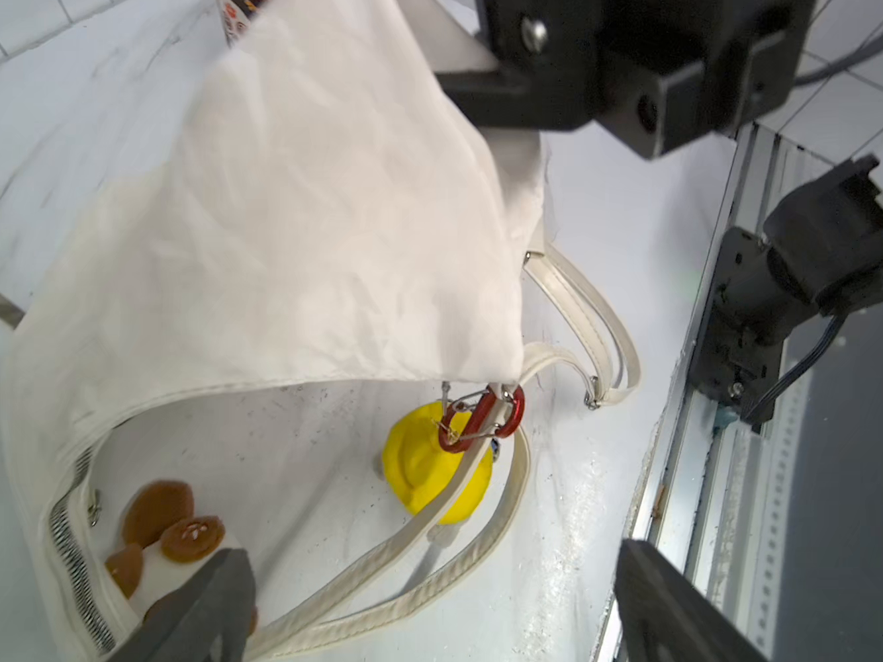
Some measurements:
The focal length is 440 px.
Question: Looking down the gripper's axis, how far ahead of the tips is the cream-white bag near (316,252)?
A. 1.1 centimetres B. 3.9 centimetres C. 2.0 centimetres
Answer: B

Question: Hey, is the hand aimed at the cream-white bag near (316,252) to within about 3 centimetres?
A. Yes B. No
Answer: B

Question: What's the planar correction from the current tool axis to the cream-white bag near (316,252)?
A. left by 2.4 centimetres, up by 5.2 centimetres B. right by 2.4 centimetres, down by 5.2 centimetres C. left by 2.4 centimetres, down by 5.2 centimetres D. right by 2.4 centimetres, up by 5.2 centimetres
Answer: A

